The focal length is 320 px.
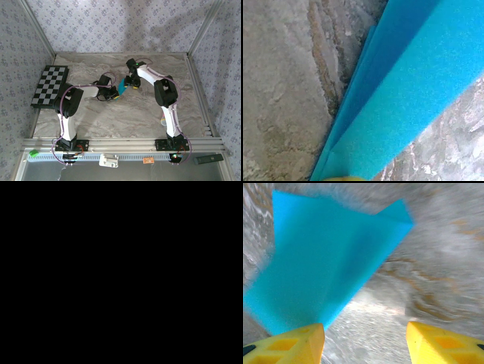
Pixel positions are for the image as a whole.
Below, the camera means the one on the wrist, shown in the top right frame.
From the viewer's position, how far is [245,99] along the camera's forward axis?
0.202ft

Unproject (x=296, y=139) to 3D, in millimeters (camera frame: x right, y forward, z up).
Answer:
(-16, 76, -12)

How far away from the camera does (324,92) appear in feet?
0.253

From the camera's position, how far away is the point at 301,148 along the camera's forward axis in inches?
3.08

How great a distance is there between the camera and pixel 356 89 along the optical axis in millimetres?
82

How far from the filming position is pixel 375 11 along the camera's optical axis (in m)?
0.080

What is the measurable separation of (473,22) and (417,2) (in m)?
0.015

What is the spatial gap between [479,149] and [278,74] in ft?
0.464

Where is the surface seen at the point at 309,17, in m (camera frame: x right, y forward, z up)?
(-0.011, 0.066, 0.016)

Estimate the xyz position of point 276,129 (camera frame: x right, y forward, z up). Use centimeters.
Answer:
(-2.0, 7.0, -0.9)

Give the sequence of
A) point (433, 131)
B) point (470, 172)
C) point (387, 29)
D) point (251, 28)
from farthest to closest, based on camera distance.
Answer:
1. point (470, 172)
2. point (433, 131)
3. point (387, 29)
4. point (251, 28)

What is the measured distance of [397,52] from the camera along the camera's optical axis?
0.079 metres

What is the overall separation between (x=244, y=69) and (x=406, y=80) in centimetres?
4.3

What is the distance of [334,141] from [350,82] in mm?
16

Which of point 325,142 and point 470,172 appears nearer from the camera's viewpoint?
point 325,142

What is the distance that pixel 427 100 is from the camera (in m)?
0.092

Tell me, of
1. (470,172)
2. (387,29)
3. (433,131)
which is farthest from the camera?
(470,172)

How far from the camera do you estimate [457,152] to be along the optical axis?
6.05 inches

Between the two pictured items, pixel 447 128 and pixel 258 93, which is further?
pixel 447 128

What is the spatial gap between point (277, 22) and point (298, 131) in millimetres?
28

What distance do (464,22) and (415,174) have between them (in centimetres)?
7.2

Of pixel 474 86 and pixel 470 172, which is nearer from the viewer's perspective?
pixel 474 86

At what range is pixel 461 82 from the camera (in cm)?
9.2
